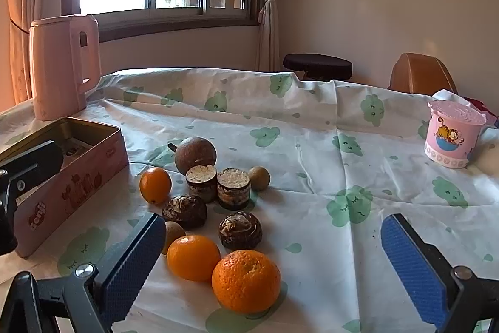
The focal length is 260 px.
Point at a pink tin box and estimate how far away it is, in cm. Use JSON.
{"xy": [86, 172], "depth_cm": 23.0}
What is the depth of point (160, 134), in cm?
37.1
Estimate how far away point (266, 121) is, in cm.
43.3
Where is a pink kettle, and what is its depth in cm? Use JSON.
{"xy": [60, 87], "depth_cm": 40.1}
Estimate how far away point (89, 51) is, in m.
0.415
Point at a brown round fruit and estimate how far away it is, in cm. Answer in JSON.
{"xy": [195, 151], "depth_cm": 26.7}
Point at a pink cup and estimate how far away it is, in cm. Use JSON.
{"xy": [455, 128], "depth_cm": 31.5}
